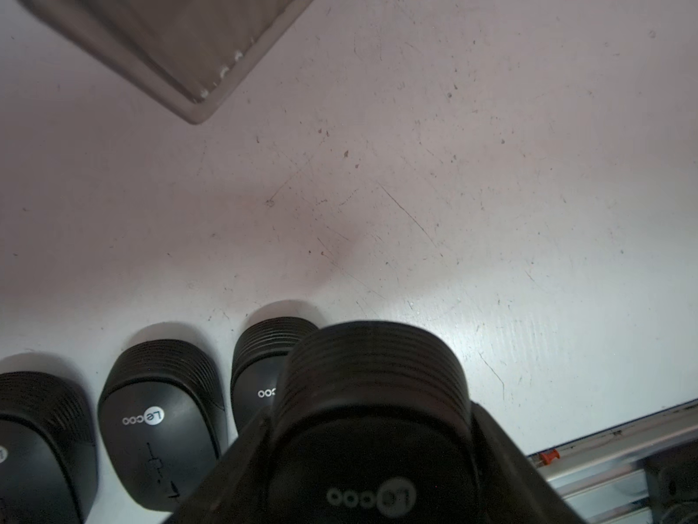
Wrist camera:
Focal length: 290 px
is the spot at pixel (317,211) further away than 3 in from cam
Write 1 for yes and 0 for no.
1
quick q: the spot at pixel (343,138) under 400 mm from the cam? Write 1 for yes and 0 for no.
1
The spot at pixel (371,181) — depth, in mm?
187 mm, roughly.
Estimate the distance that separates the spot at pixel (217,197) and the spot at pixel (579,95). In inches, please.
Somewhere around 9.7 in.
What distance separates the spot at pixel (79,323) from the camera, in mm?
Approximately 190 mm.
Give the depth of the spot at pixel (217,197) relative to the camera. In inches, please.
Somewhere near 7.3 in.
